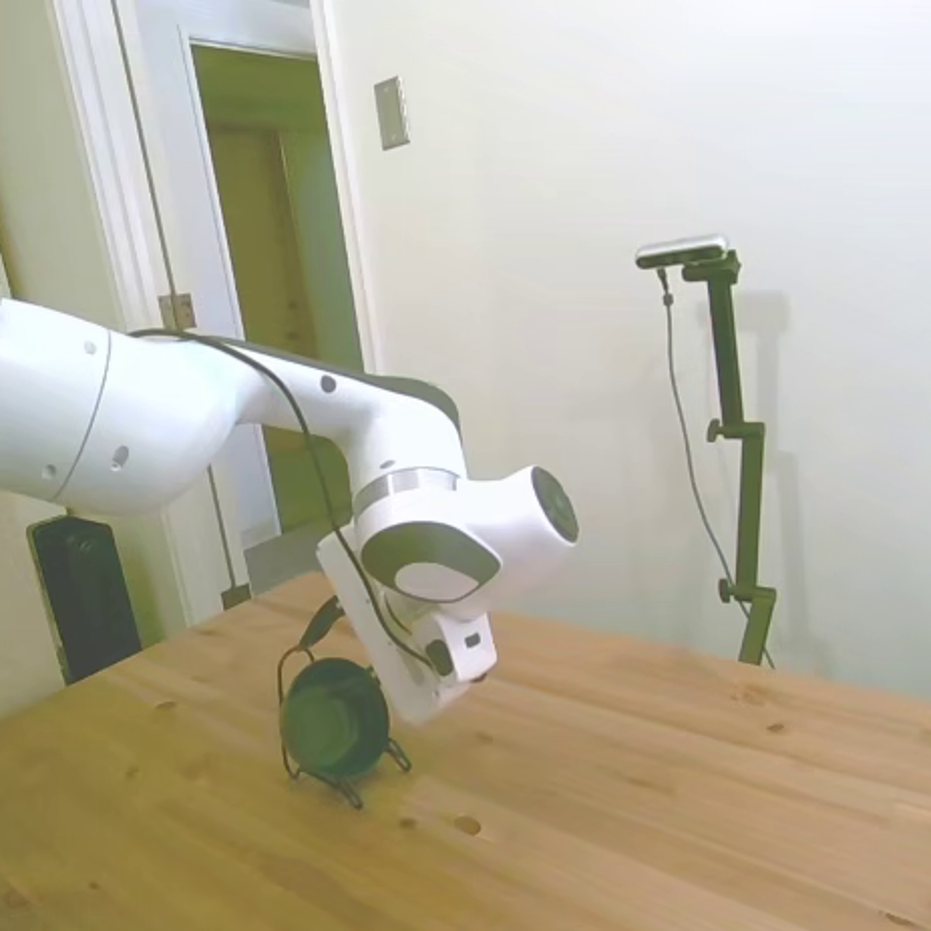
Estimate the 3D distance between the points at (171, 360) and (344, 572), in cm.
33.8
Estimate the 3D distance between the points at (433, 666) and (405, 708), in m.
0.071
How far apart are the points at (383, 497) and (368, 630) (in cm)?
21.0
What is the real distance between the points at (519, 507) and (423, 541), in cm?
8.4
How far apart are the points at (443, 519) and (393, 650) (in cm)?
21.0
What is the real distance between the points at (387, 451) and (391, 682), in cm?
24.8
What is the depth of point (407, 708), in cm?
73.2
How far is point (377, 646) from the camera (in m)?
0.747
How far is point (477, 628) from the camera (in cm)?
71.3
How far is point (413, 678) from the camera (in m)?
0.724
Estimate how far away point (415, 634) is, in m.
0.691
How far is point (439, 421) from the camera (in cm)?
63.4
